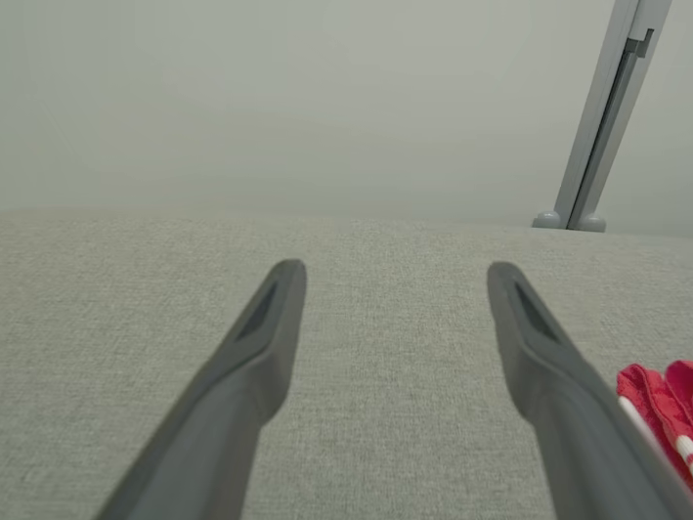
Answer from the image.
distance from camera to the spot at column 126, row 112 ... 67.3 cm.
the spot at column 521, row 1-the spot at column 560, row 181 closer to camera ... The spot at column 521, row 1.
the spot at column 585, row 311 or the spot at column 527, row 400 in front ... The spot at column 527, row 400.
excess range of the spot at column 6, row 34 relative to the spot at column 368, row 267 ... 30.1 cm.
